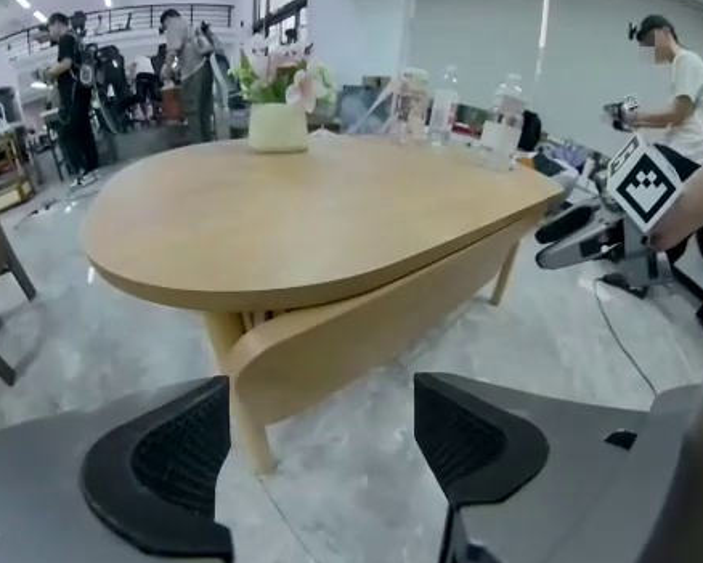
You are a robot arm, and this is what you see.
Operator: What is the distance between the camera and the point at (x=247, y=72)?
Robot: roughly 11.0 inches
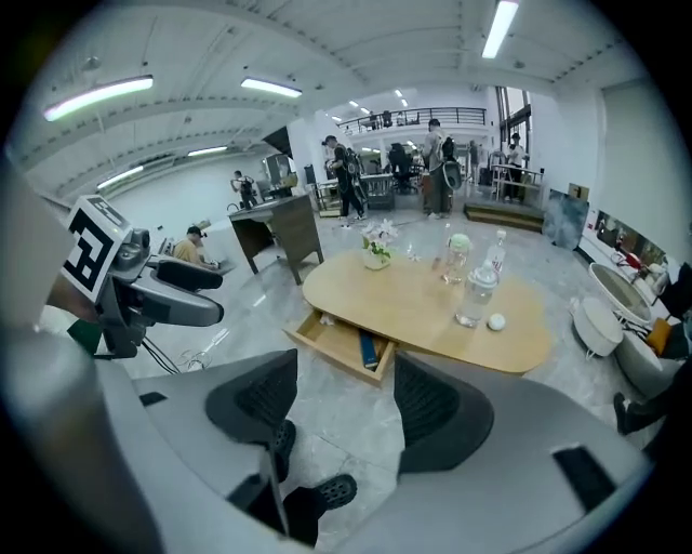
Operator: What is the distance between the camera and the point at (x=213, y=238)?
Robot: roughly 86.3 inches
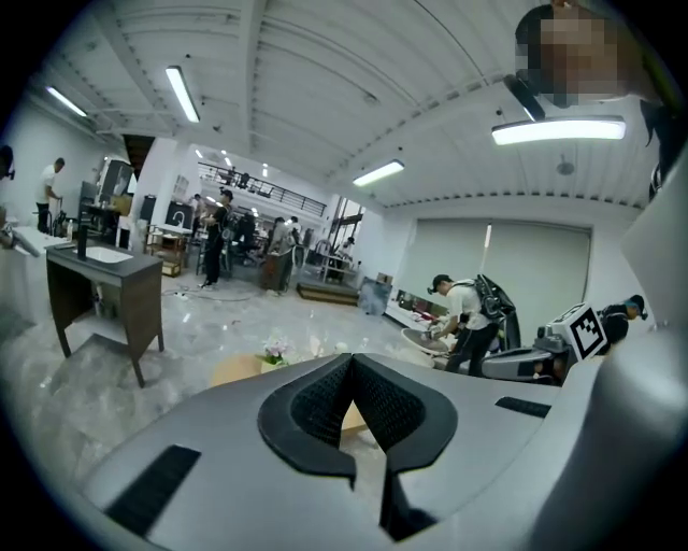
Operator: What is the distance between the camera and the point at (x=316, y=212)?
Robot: roughly 228.5 inches
